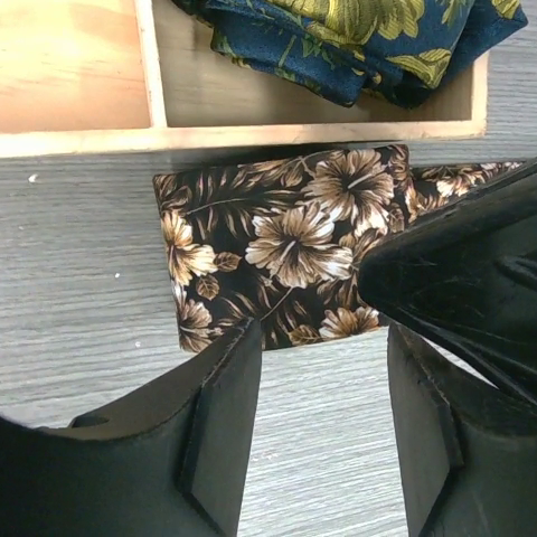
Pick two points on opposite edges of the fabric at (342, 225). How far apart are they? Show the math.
Actual size ~ 5.8 cm
Edge pixels: (332, 151), (357, 333)
Size in pixels = sqrt((357 - 332)**2 + (333 - 151)**2) = 184 px
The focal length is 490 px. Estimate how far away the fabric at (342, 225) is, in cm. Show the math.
Distance from the camera = focal length * actual size / size in pixels = 490 * 5.8 / 184 = 15.4 cm
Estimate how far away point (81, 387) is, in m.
0.195
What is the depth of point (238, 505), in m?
0.117
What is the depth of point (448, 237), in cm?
8.9
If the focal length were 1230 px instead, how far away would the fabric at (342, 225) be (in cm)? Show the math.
Distance from the camera = focal length * actual size / size in pixels = 1230 * 5.8 / 184 = 38.8 cm
